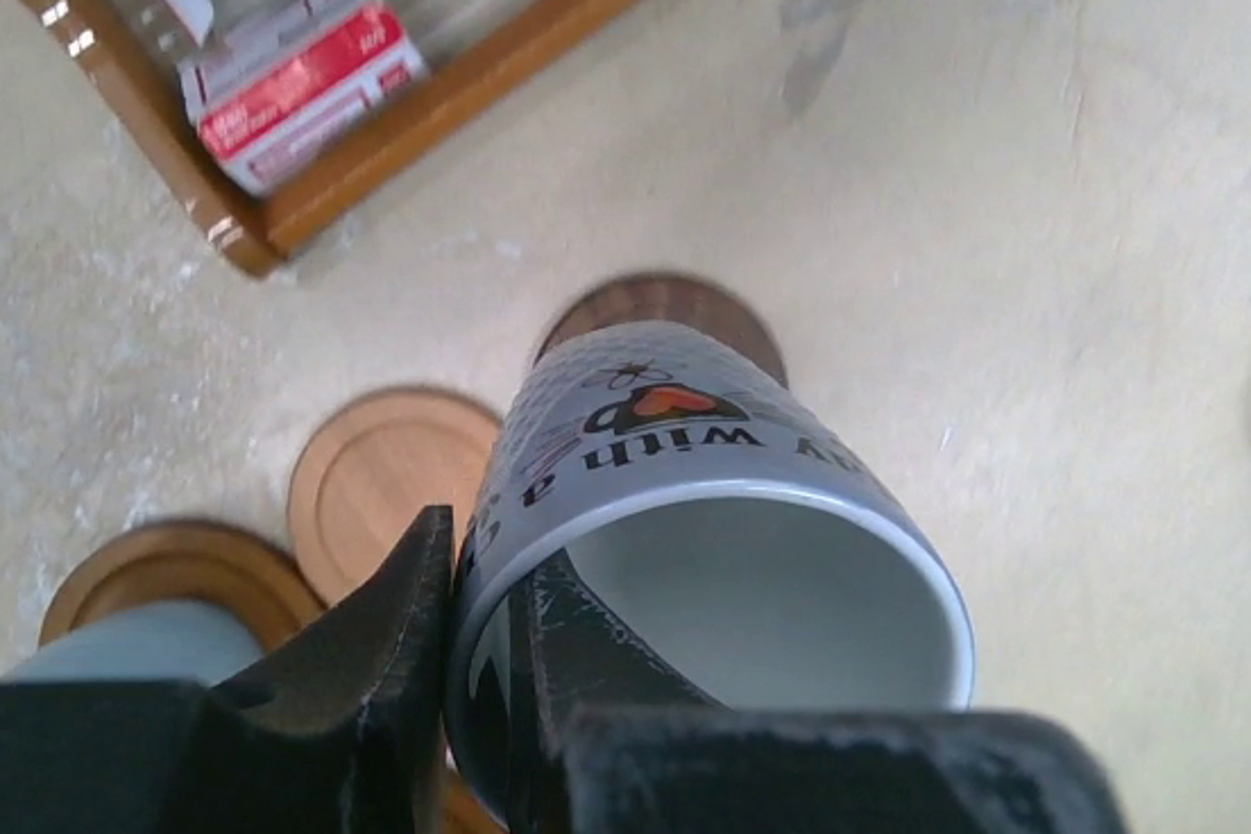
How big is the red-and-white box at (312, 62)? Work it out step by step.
True size ~ 6.7 cm
Edges: (205, 143), (386, 7)
Size in the image = sqrt((386 - 205)**2 + (143 - 7)**2) = 226 px
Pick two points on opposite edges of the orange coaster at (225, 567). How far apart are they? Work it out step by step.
True size ~ 8.8 cm
Edges: (64, 581), (308, 589)
Size in the image = sqrt((308 - 64)**2 + (589 - 581)**2) = 244 px
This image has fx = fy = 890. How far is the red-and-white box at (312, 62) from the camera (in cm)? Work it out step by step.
Distance from the camera = focal length * true size / size in the image = 890 * 6.7 / 226 = 26.4 cm
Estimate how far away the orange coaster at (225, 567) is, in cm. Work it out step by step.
Distance from the camera = focal length * true size / size in the image = 890 * 8.8 / 244 = 32.1 cm
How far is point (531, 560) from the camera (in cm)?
10.5
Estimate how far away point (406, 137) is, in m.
0.274
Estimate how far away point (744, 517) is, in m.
0.168
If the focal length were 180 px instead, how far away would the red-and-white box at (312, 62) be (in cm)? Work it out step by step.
Distance from the camera = focal length * true size / size in the image = 180 * 6.7 / 226 = 5.3 cm
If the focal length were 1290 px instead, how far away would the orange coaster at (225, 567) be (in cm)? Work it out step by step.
Distance from the camera = focal length * true size / size in the image = 1290 * 8.8 / 244 = 46.5 cm
